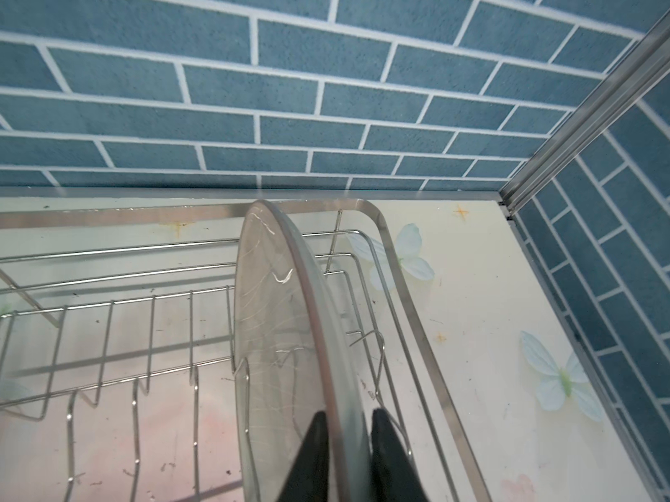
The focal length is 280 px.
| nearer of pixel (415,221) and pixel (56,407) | pixel (56,407) |
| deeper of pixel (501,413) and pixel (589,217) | pixel (589,217) |
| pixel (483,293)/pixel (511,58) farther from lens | pixel (483,293) |
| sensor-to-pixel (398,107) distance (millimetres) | 325 |
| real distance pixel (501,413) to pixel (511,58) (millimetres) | 353 |
